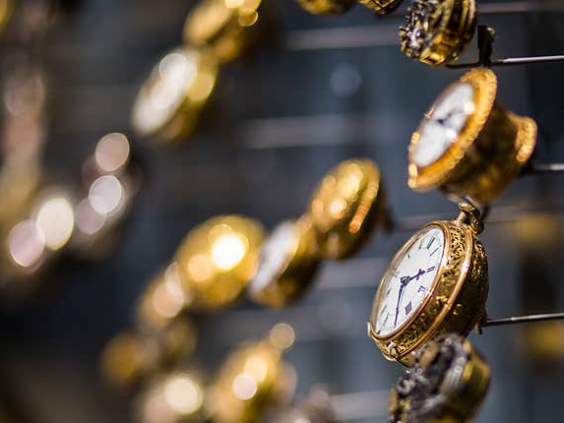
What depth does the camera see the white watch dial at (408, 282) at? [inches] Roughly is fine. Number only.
21
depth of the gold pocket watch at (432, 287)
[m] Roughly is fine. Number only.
0.50
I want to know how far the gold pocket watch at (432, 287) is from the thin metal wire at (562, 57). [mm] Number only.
91
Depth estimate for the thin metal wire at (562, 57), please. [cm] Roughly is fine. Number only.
52
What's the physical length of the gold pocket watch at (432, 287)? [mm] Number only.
53
